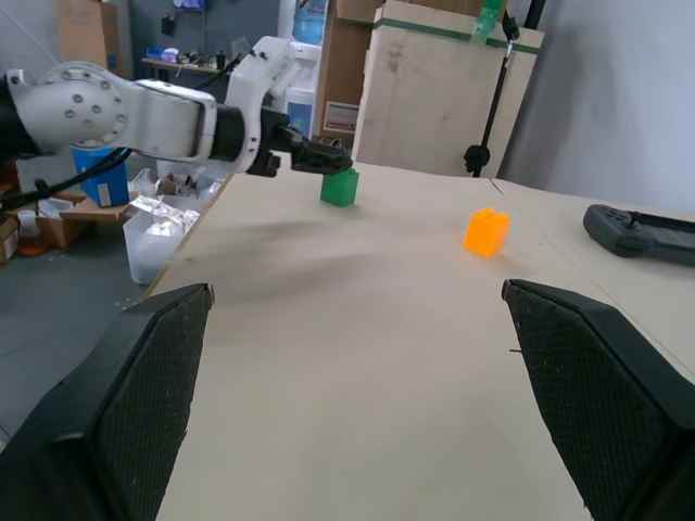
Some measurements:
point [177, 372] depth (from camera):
3.1 in
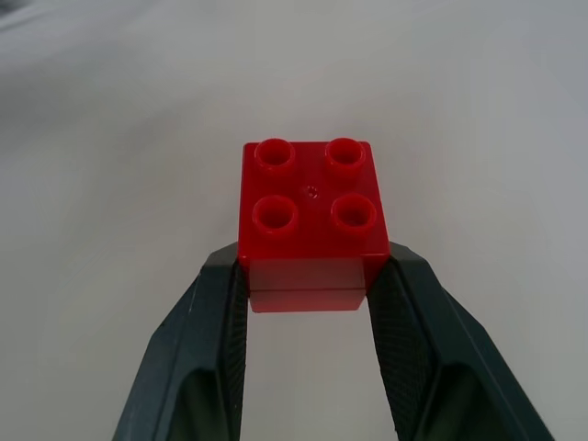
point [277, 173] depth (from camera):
3.3 in
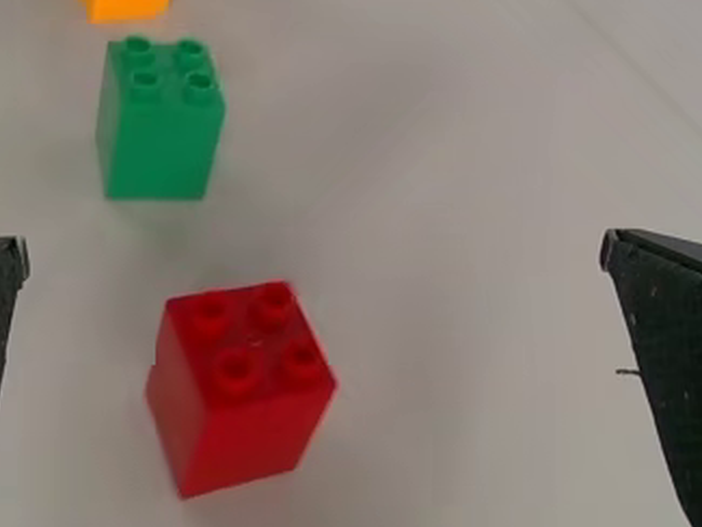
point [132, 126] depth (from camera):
9.3 in
